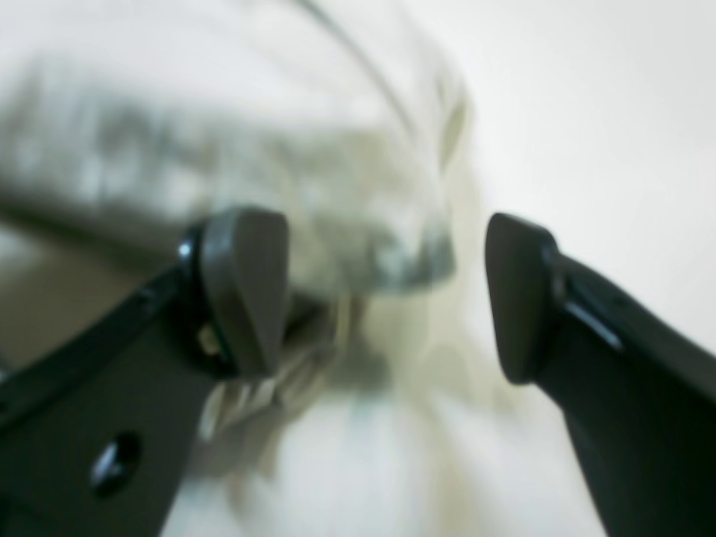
(1) Say the depth of pixel column 415, row 354.
Solution: 175 millimeters, roughly.
(2) What's the depth to pixel column 567, row 154?
Solution: Its depth is about 181 millimeters.
(3) what depth is pixel column 555, row 191 at
Solution: Estimated at 178 millimeters.
(4) Tell me whether pixel column 559, row 268 is closer to the camera than pixel column 666, row 98. Return a boolean.
Solution: true
(5) Looking at this photo, what's the depth of pixel column 242, row 424?
Solution: Depth: 186 millimeters.
